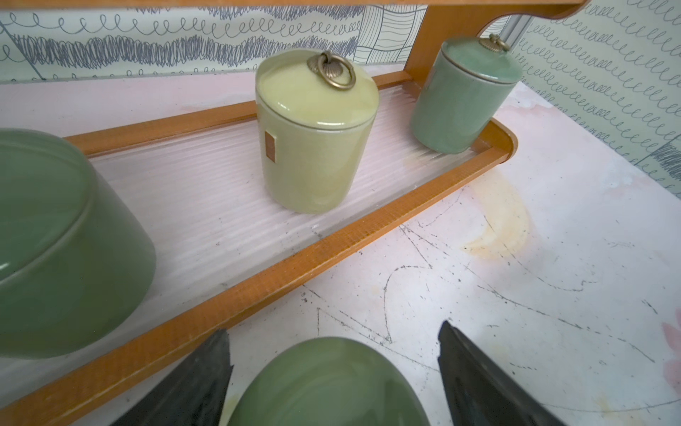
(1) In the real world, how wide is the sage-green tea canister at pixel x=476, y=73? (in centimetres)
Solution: Close to 7.4 centimetres.
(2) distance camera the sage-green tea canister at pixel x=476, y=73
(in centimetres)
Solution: I'd estimate 21.0 centimetres.
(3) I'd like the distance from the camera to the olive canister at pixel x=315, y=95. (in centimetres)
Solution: Roughly 13.2 centimetres.
